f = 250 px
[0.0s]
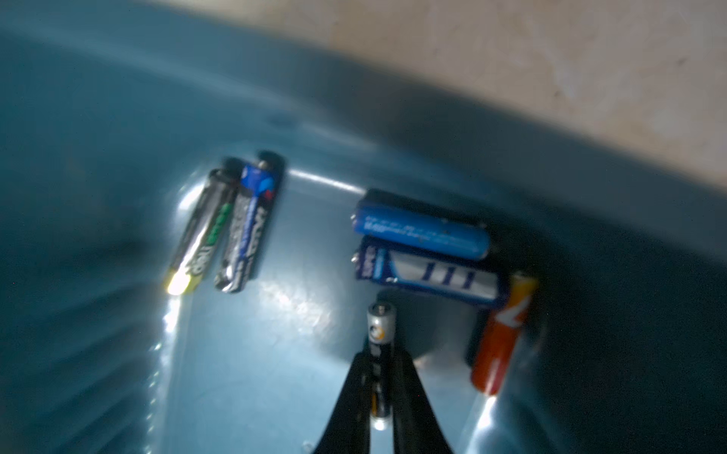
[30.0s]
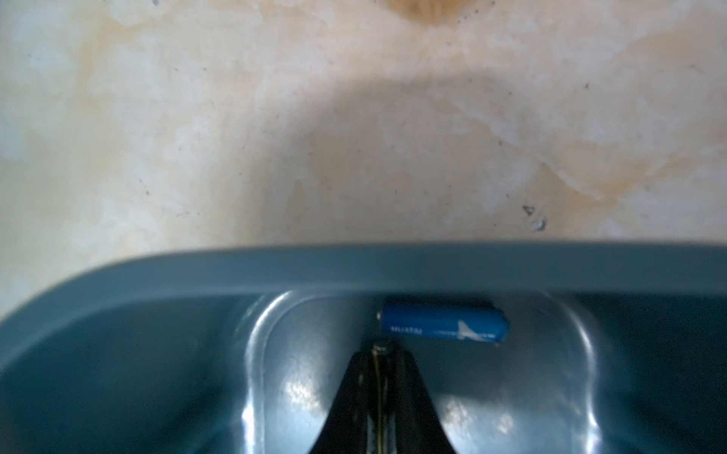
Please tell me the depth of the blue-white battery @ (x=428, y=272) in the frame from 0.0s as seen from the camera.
7.8 cm
